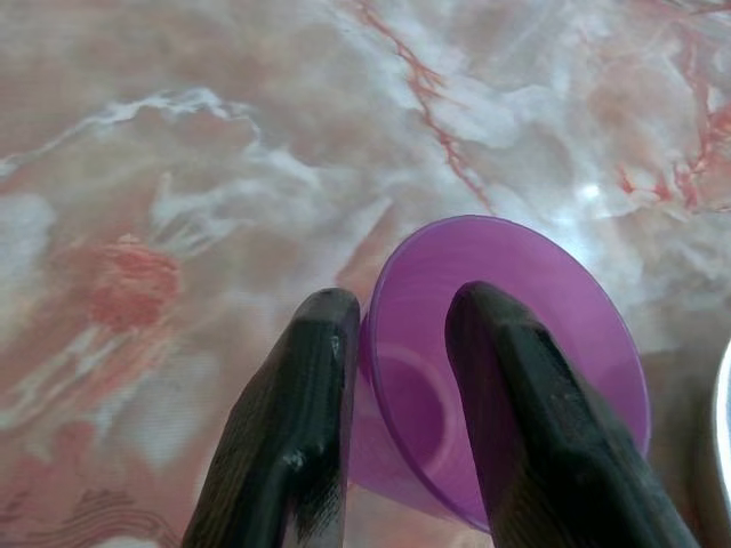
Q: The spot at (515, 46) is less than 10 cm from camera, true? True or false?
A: False
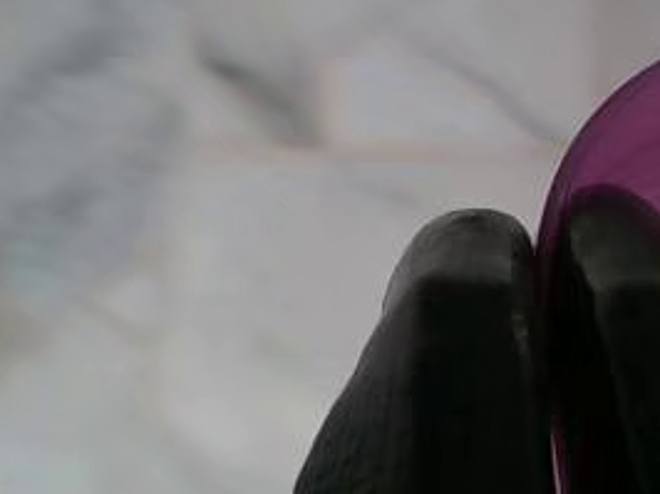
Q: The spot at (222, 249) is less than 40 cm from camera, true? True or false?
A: False
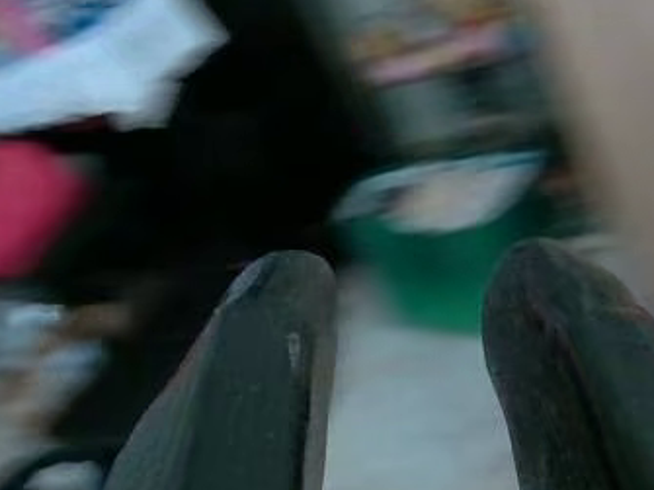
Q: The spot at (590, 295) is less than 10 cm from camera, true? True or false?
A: True
